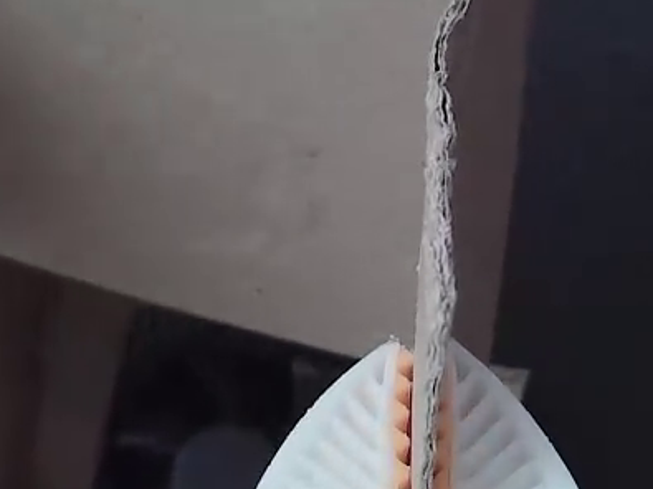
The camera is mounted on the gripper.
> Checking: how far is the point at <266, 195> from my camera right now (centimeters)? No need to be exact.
20 centimeters, roughly.
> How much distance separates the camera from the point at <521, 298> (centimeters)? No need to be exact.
Its depth is about 28 centimeters.
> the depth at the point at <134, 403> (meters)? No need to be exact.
About 0.28 meters from the camera.
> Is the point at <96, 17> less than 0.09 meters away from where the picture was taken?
no
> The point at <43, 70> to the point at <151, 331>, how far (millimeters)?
Straight line: 99 millimeters.
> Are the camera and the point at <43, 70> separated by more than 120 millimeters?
yes
